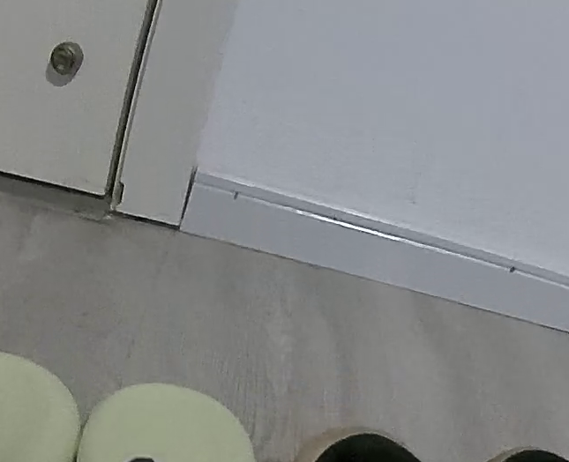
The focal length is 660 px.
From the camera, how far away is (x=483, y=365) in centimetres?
55.0

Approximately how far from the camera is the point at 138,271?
0.53 metres

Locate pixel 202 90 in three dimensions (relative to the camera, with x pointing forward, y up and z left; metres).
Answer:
(0.548, 0.120, 0.071)

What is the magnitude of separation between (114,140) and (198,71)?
99 mm

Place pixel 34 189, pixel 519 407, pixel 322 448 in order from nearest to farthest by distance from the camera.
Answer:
pixel 322 448
pixel 519 407
pixel 34 189

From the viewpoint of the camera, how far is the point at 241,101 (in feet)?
1.87

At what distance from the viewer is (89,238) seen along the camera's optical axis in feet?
1.80

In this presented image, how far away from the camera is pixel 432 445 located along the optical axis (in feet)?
1.43

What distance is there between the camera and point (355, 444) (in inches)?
11.37

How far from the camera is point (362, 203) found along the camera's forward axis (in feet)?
2.00

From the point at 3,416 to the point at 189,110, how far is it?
12.70 inches

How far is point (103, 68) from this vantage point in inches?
21.39

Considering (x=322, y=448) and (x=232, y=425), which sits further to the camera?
(x=232, y=425)

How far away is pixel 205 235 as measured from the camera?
604 millimetres

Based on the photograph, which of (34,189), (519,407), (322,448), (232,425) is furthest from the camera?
(34,189)

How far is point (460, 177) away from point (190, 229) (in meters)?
0.26

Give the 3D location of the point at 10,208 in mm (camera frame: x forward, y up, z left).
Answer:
(556, 25, 248)

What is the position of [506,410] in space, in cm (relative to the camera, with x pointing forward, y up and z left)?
(50.1, -14.6, -18.1)

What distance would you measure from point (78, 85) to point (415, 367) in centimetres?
37.6

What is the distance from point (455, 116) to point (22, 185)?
0.41 metres

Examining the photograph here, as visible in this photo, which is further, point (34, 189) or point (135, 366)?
point (34, 189)

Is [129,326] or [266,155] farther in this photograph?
[266,155]

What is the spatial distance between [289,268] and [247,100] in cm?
15.7
